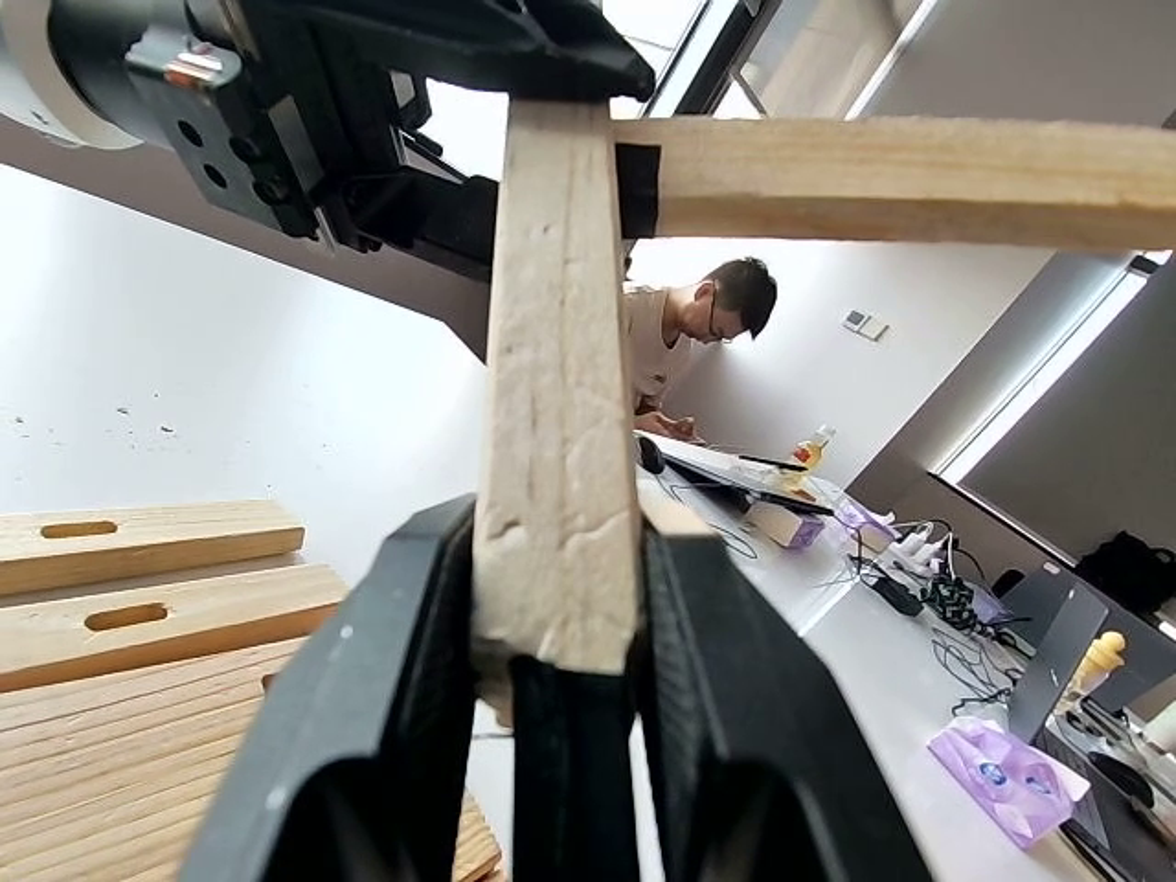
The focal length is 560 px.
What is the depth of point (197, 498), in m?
0.347
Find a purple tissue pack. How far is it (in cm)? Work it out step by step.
Location: (1026, 791)
Opposite edges: (978, 800), (1030, 748)
Size in the image = √((1030 − 978)² + (800 − 748)²) = 74 px
Actual size ≈ 7.6 cm
Depth = focal length × actual size ÷ size in the image = 560 × 7.6 ÷ 74 = 57.5 cm
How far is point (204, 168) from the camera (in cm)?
13.7
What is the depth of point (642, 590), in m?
0.080
